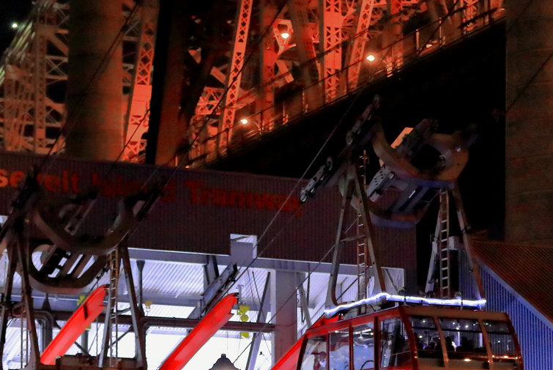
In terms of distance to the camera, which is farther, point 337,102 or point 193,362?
point 337,102

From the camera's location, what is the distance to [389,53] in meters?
78.0

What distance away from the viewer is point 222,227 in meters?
43.0

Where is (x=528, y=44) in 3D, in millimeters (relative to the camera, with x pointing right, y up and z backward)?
(7021, 3920, -44678)

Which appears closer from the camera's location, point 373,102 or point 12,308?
point 373,102

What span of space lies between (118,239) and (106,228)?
5.22m

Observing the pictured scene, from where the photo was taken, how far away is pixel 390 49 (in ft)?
238

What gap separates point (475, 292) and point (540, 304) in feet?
13.1

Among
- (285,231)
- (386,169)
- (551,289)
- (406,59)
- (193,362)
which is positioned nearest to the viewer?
(386,169)

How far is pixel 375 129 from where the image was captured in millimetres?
31099

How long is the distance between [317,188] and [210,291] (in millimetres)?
9927

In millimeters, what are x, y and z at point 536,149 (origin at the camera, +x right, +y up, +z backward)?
(7083, 979, -43605)

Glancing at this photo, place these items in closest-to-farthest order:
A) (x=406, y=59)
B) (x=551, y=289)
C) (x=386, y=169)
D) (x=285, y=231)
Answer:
(x=386, y=169) < (x=551, y=289) < (x=285, y=231) < (x=406, y=59)

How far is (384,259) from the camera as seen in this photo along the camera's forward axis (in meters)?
44.9

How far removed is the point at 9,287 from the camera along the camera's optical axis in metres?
37.2

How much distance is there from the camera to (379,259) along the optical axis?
29.8 meters

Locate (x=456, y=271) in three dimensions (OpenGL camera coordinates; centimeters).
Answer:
(414, -199, -3690)

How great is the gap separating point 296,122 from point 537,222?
1233 inches

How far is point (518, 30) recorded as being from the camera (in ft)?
148

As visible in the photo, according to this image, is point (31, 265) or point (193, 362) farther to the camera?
point (193, 362)

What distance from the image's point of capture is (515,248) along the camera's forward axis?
38682mm

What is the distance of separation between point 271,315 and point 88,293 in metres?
5.86

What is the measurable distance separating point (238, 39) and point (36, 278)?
42971 millimetres
